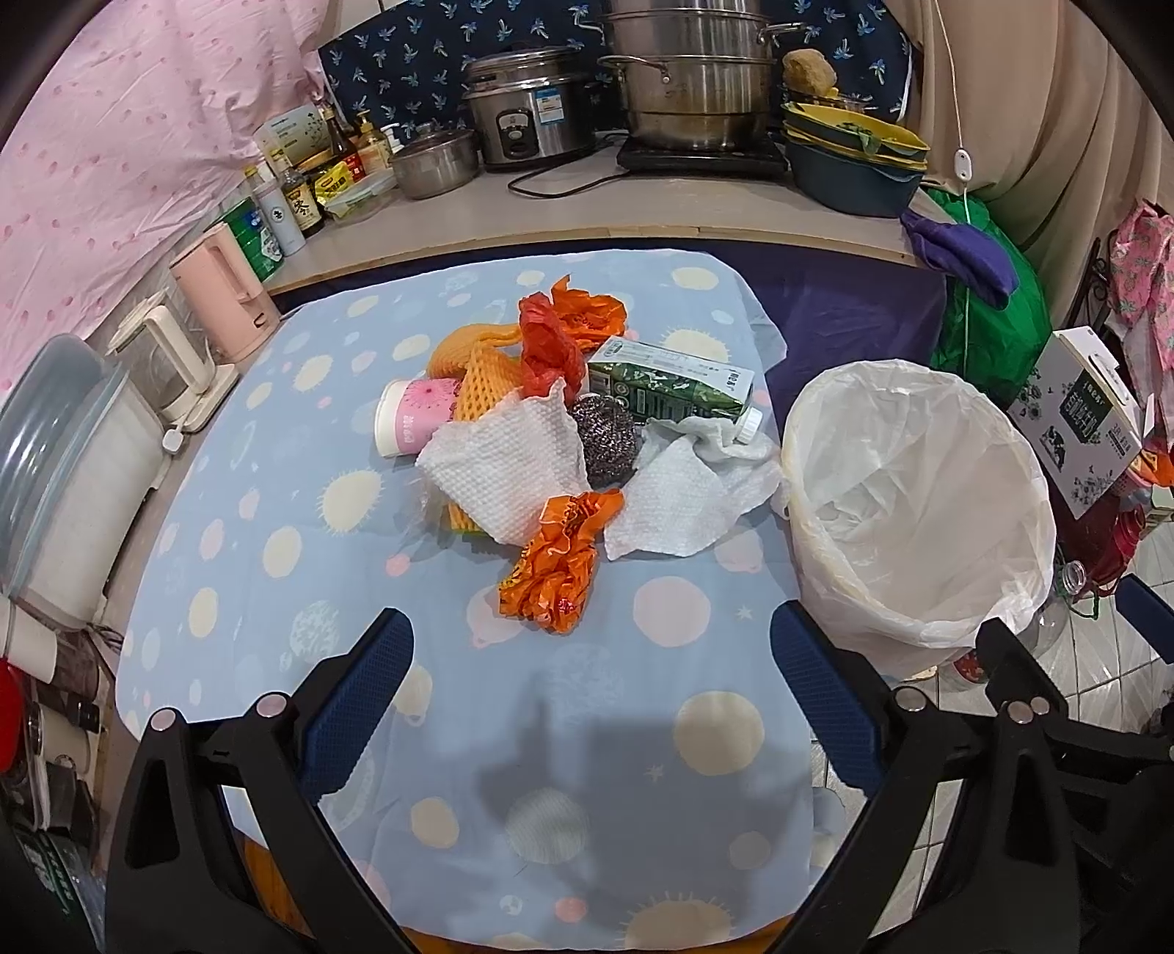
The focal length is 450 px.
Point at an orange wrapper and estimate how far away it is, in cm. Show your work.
Position in the image: (544, 588)
Edges: (532, 620), (579, 495)
Span in the image = √((579 − 532)² + (620 − 495)²) = 134 px
Actual span ≈ 8.0 cm
Distance = focal length × actual span ÷ span in the image = 450 × 8.0 ÷ 134 = 26.9 cm
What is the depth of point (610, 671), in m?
0.252
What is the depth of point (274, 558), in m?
0.325
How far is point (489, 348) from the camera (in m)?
0.303
